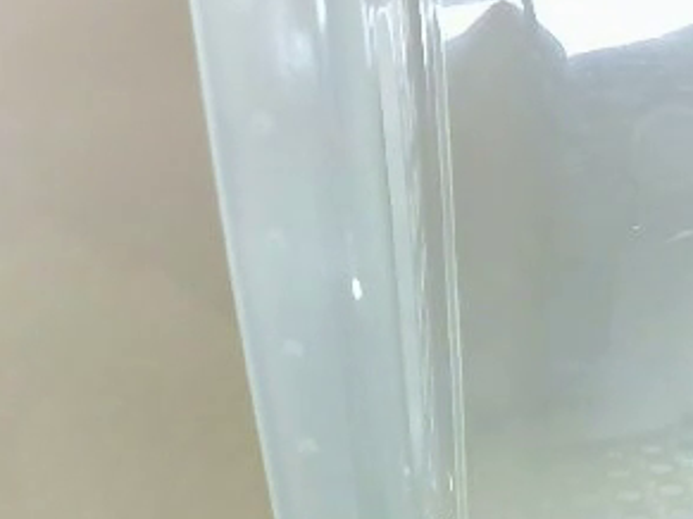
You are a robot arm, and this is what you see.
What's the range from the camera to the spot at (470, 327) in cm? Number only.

18.2

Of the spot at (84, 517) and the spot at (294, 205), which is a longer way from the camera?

spot at (84, 517)

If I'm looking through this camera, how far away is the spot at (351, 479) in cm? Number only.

7.7

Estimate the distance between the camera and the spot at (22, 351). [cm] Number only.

19.8

